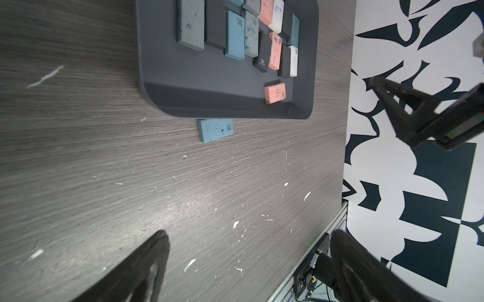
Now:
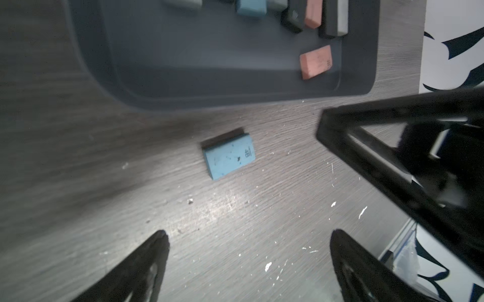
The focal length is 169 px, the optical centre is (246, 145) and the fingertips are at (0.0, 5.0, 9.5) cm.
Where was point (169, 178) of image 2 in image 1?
[172, 135]
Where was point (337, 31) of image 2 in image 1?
[290, 74]
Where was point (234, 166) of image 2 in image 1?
[218, 135]
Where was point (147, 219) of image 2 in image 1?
[153, 164]
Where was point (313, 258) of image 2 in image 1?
[269, 226]
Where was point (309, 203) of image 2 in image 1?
[268, 179]
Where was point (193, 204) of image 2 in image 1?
[186, 159]
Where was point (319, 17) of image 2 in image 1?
[278, 63]
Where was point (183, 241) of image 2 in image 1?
[176, 187]
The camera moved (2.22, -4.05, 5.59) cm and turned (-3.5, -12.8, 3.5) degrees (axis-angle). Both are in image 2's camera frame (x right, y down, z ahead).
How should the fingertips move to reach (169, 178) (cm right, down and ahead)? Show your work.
Match in image 1: (172, 135)
Lens distortion: small
Corrected for the turn = (172, 135) rotated by (3.5, 12.8, -3.5) degrees = (213, 129)
Disparity in y = 129 - 178 = -49 px
Pixels from centre = 129 - 145 = -16 px
Depth = (focal length × move down - pixels from centre × move ahead) / disparity = (169 × (-4.05) - (-16) × 5.59) / (-49) = (-684.45 - (-89.44)) / (-49) = -595.01 / (-49) = 12.1 cm
Right of the camera ≈ -5.5 cm
Down from the camera ≈ 2.2 cm
Offset = (right, down, depth) - fingertips = (-5.5, 2.2, 12.1) - (0.0, 5.0, 9.5) = (-5.5, -2.8, 2.6) cm
Between the fingers? no
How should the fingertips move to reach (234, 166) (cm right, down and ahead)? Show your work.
Match in image 1: (218, 135)
Lens distortion: small
Corrected for the turn = (218, 135) rotated by (3.5, 12.8, -3.5) degrees = (255, 125)
Disparity in y = 125 - 166 = -41 px
Pixels from centre = 125 - 145 = -20 px
Depth = (focal length × move down - pixels from centre × move ahead) / disparity = (169 × (-4.05) - (-20) × 5.59) / (-41) = (-684.45 - (-111.8)) / (-41) = -572.65 / (-41) = 14.0 cm
Right of the camera = (x - centre x) × depth / focal length = (234 - 246) × 14.0 / 169 = -1.0 cm
Down from the camera = (y - centre y) × depth / focal length = (166 - 145) × 14.0 / 169 = 1.7 cm
Offset = (right, down, depth) - fingertips = (-1.0, 1.7, 14.0) - (0.0, 5.0, 9.5) = (-1.0, -3.3, 4.5) cm
Between the fingers? no
